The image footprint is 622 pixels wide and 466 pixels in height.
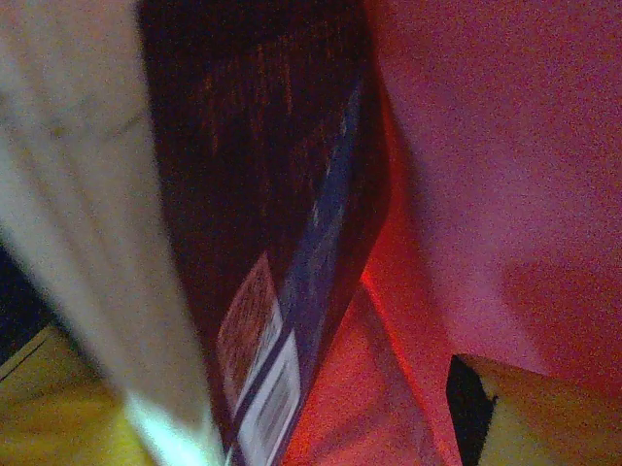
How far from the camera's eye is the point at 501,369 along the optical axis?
7.6 centimetres

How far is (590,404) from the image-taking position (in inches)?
2.45

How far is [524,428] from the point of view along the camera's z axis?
0.058m

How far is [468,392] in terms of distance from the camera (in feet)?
0.260

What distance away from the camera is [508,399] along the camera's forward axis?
0.211 feet

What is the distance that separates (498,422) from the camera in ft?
0.215

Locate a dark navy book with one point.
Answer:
(283, 194)

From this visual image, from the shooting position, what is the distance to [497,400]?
0.215 feet
